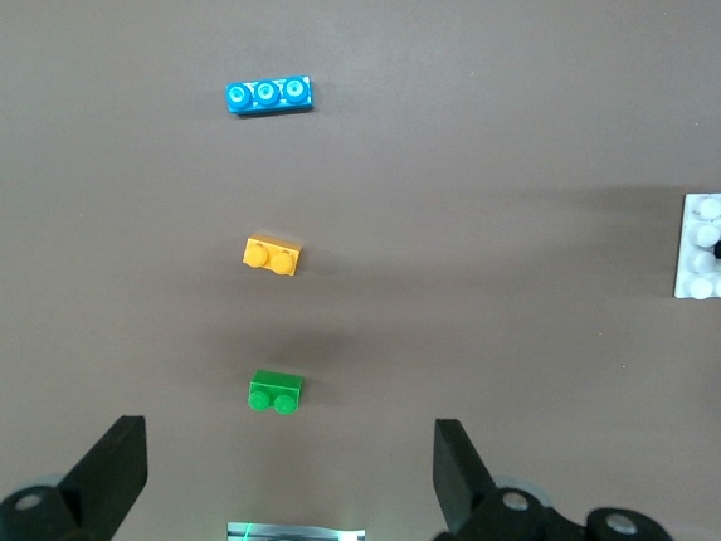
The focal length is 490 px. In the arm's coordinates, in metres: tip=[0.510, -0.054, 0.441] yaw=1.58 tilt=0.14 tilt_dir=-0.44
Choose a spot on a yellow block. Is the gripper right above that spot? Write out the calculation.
Yellow block: pixel (273, 254)
Spot straight below the gripper: (336, 219)
Offset right in the image ≈ -0.072 m
Offset up in the image ≈ -0.034 m
Image right, in the arm's axes = (cos(yaw), sin(yaw)) = (cos(1.58), sin(1.58)) = (-0.009, 1.000)
Image up, in the arm's axes = (-sin(yaw), cos(yaw)) = (-1.000, -0.009)
Move = offset right × image right + offset up × image up = -0.072 × (-0.009, 1.000) + (-0.034) × (-1.000, -0.009) = (0.035, -0.072) m
New position = tip + move = (0.510, -0.054) + (0.035, -0.072) = (0.545, -0.126) m
Distance to move = √(0.035² + (-0.072)²) = 0.080 m
Lined up (within 0.02 m)? 0.080 ≥ 0.02, so no
